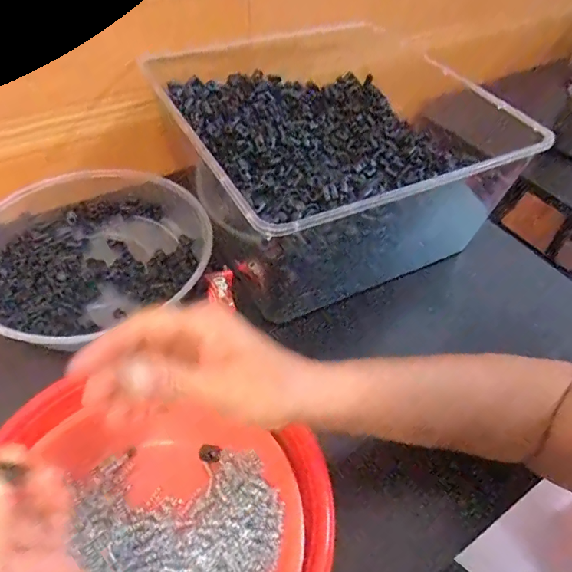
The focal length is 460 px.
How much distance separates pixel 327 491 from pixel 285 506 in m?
0.032

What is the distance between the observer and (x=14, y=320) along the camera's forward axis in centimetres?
40.9

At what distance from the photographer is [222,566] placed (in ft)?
0.946

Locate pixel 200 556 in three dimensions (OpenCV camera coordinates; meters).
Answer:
(-0.054, 0.171, 0.292)

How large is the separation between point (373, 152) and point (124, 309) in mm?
318

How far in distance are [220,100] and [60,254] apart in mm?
235

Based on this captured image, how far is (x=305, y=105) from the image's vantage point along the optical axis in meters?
0.568

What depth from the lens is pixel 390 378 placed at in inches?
12.82

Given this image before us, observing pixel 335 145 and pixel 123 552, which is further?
pixel 335 145

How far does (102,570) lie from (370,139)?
1.577 feet

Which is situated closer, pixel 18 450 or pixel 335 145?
pixel 18 450

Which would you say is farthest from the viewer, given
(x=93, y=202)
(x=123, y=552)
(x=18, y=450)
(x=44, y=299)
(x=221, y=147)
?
(x=93, y=202)

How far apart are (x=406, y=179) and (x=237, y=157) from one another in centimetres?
17.6

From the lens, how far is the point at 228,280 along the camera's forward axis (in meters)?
0.460

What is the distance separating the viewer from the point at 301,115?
562mm

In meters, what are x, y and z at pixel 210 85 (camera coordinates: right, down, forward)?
(-0.084, -0.223, 0.512)

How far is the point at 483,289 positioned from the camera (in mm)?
528

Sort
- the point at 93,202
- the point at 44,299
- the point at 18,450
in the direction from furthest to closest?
the point at 93,202, the point at 44,299, the point at 18,450

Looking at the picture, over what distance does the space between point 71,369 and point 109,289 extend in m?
0.232

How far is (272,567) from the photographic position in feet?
0.939

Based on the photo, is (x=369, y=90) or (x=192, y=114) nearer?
(x=192, y=114)

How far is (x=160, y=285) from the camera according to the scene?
1.485 ft

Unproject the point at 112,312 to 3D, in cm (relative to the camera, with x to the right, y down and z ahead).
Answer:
(-16.2, 2.5, 42.9)
